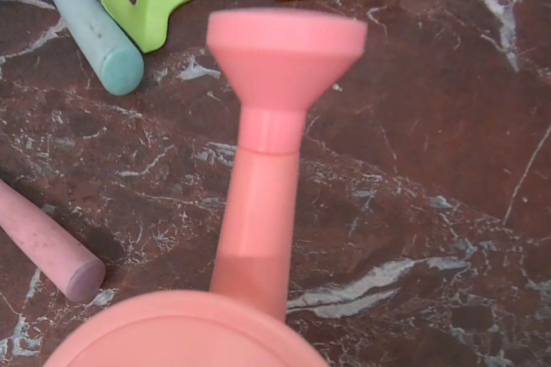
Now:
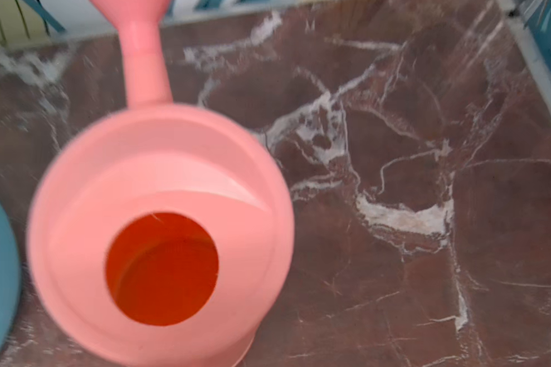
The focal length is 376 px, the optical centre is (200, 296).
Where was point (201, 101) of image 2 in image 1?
out of view
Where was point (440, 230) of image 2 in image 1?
out of view
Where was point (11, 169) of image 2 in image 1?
out of view
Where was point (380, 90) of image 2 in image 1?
out of view
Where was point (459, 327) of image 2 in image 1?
out of view
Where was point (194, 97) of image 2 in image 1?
out of view
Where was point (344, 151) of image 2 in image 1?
out of view
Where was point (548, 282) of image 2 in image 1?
out of view
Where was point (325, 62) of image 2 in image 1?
out of view
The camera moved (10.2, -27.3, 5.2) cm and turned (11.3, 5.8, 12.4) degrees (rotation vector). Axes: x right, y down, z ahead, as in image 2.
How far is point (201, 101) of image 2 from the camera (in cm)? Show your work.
Match in image 1: out of view, so can't triangulate
Estimated depth ≈ 29.1 cm
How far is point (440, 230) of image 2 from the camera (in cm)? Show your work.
Match in image 1: out of view, so can't triangulate
Estimated depth ≈ 25.6 cm
